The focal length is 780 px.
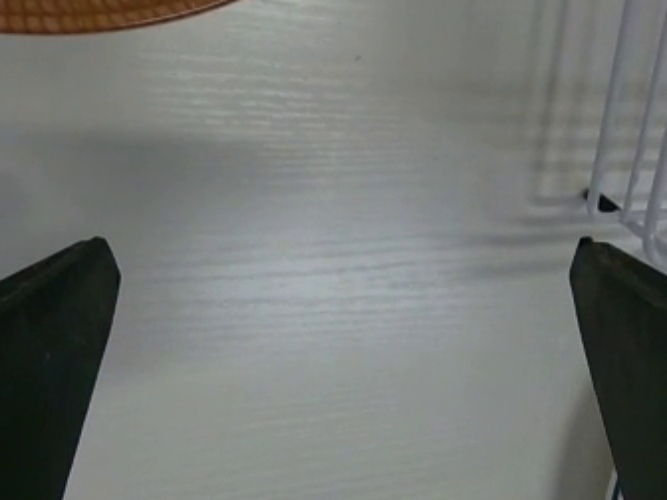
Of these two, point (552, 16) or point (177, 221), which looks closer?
point (177, 221)

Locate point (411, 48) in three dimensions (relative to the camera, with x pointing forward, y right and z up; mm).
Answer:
(226, 23, 60)

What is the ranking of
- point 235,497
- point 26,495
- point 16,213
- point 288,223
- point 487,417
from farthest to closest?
point 487,417, point 235,497, point 288,223, point 16,213, point 26,495

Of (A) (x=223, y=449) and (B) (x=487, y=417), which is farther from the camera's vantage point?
(B) (x=487, y=417)

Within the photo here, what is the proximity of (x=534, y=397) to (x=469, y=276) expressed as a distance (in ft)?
0.212

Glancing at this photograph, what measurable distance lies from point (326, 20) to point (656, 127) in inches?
5.42

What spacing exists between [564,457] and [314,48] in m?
0.198

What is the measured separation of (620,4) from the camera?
251 mm

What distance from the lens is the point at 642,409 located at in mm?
111

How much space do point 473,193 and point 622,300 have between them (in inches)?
5.42

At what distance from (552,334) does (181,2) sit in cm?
19.1

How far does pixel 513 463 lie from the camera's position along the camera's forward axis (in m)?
0.305

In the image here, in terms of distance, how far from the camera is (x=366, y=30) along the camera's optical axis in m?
0.218

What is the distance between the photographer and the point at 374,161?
23.4 cm

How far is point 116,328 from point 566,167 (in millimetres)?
155

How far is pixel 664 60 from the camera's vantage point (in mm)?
267

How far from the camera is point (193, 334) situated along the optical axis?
23.0 centimetres

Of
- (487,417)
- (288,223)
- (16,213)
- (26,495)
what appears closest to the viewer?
(26,495)

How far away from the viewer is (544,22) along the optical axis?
24.1 cm

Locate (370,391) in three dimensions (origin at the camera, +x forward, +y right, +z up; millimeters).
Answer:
(264, 13, -46)

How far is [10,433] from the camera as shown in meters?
0.112

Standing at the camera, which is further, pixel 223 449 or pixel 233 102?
pixel 223 449

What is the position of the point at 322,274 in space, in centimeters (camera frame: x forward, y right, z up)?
(24.1, -0.3, -0.7)
